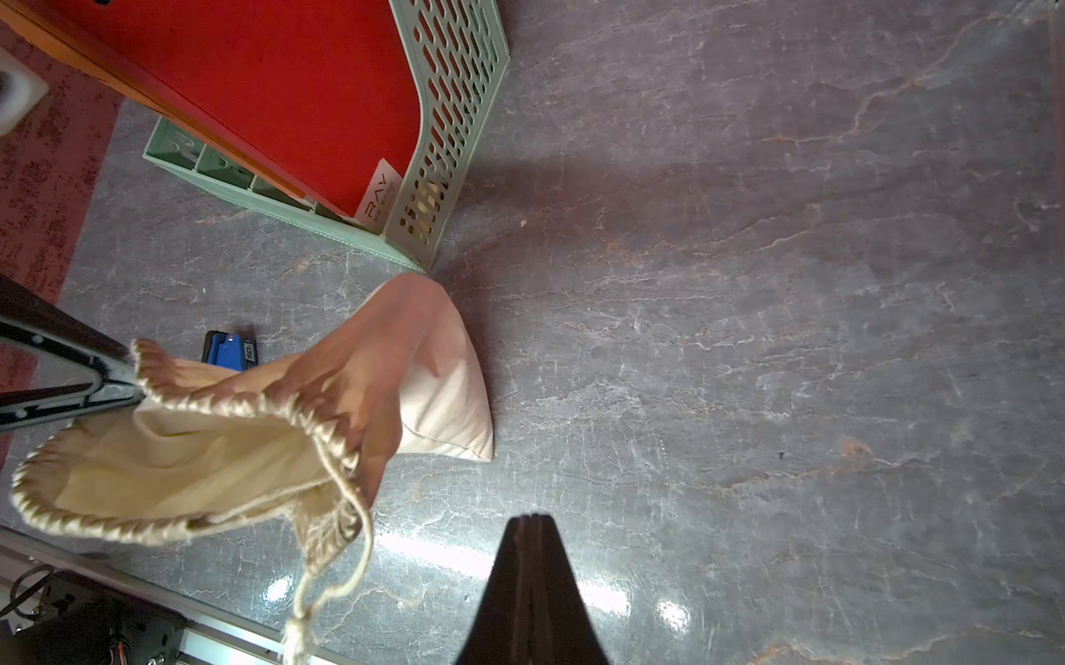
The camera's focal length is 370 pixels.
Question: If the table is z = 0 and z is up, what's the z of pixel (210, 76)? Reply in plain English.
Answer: It's 0.228m up.

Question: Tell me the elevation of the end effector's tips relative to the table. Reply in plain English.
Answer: The tips are 0.266m up.

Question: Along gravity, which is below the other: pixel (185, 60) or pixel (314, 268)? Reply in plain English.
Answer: Pixel (314, 268) is lower.

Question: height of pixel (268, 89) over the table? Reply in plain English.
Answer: It's 0.201m up.

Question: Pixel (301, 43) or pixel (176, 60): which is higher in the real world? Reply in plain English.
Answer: It's pixel (176, 60).

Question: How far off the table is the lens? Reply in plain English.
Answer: It's 0.366m up.

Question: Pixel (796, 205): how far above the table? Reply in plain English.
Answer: Its height is 0.000m.

